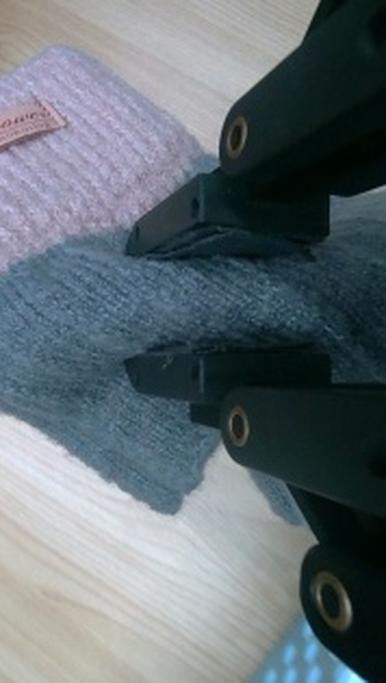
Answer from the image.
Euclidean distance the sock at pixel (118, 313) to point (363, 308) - 0.050 metres.
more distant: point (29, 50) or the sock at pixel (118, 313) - Point (29, 50).
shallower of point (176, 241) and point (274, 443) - Point (274, 443).
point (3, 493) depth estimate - 0.257 metres.
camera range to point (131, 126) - 0.146 metres.
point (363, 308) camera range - 0.095 metres.
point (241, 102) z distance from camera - 0.073 metres.
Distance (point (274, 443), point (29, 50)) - 0.270 metres.
